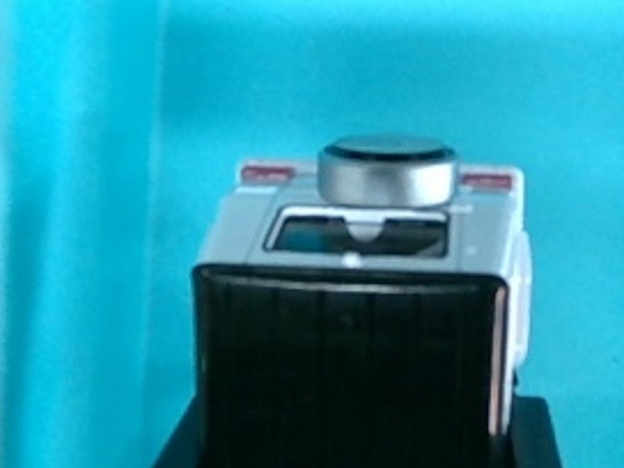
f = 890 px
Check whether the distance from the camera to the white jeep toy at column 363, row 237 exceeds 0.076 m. Yep.
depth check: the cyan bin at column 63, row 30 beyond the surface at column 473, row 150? Nope.
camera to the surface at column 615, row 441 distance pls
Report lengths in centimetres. 28.9 cm.
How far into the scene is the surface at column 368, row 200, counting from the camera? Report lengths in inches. 5.3 in.
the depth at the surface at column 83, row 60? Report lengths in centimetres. 18.4 cm.
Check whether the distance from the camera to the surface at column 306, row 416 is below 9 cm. Nope.
